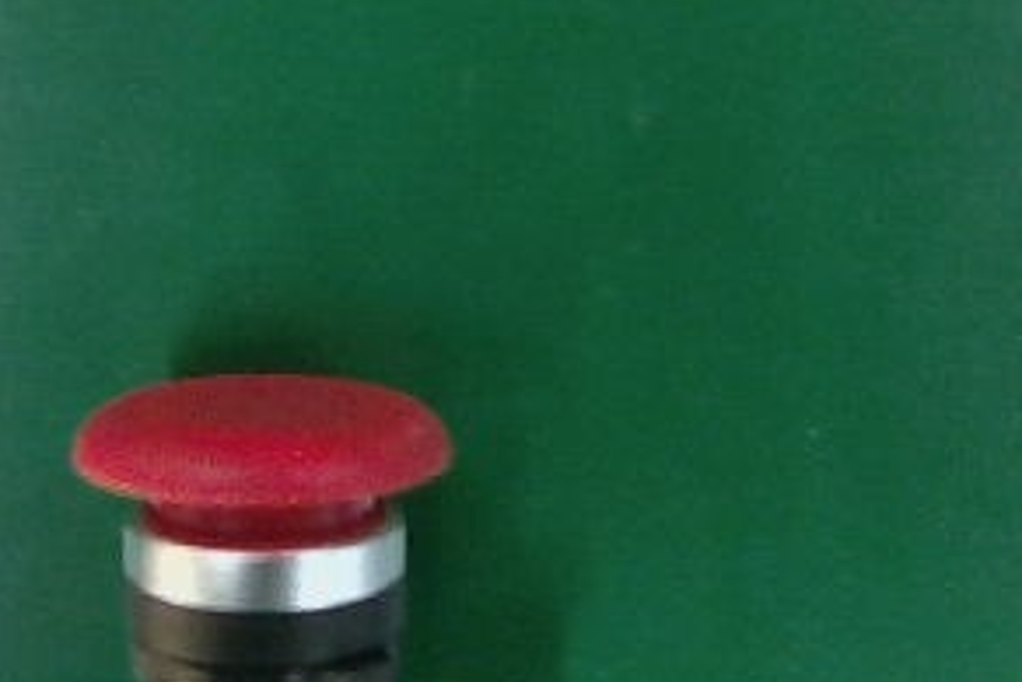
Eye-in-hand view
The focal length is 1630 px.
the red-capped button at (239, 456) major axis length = 0.040 metres
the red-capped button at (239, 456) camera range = 0.168 metres
